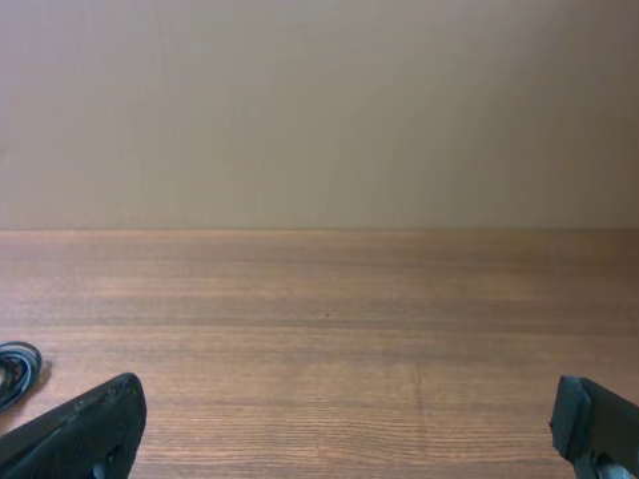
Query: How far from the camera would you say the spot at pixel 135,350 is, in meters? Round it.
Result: I'd estimate 0.40 meters.
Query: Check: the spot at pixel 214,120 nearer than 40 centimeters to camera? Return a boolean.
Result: False
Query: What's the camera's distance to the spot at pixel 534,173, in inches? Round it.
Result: Somewhere near 23 inches.
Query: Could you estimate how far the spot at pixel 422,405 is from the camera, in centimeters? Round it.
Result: 33 centimeters or so.
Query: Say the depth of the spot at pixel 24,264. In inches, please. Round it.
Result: Approximately 22 inches.
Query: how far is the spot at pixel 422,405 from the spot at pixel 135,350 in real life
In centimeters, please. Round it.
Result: Just about 26 centimeters.
